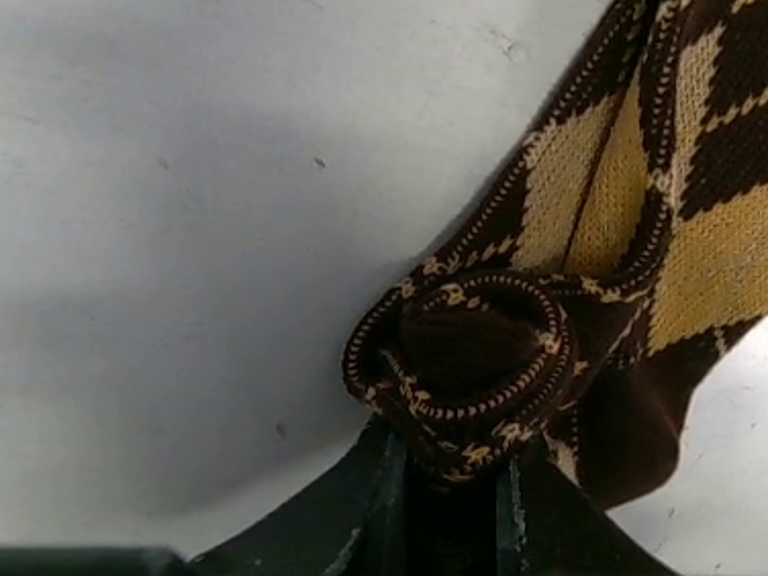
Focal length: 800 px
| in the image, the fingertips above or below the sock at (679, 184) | below |
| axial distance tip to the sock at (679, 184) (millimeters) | 34 |
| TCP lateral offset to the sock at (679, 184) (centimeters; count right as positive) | 3.9 |
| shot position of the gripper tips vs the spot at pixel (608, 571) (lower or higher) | higher |
